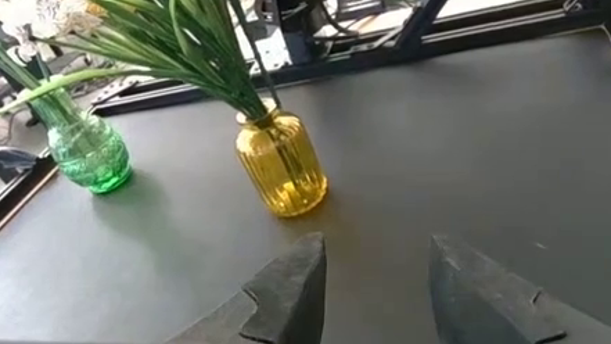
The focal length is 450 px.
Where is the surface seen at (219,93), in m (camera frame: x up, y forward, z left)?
(0.059, 0.349, 0.064)

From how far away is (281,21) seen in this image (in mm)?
605

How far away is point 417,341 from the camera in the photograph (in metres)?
0.271

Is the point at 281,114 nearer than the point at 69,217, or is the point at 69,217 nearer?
the point at 281,114

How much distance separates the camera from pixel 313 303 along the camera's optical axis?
3.32 inches

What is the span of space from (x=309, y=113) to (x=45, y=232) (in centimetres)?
33.9

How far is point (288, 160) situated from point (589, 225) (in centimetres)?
23.0

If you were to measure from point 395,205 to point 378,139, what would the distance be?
0.105m

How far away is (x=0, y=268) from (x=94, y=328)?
204 mm

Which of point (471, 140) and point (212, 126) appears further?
point (212, 126)

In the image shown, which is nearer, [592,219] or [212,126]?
[592,219]

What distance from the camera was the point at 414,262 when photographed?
1.050ft

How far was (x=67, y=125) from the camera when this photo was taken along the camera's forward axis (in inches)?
20.61

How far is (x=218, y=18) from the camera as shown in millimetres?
306

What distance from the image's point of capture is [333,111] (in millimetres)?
535

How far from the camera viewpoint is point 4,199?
620 mm

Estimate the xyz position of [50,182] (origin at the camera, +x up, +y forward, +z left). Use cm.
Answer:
(-1.5, 64.7, 35.1)

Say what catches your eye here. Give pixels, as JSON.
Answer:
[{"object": "green glass vase", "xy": [89, 154]}, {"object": "amber-yellow glass vase", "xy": [281, 164]}]
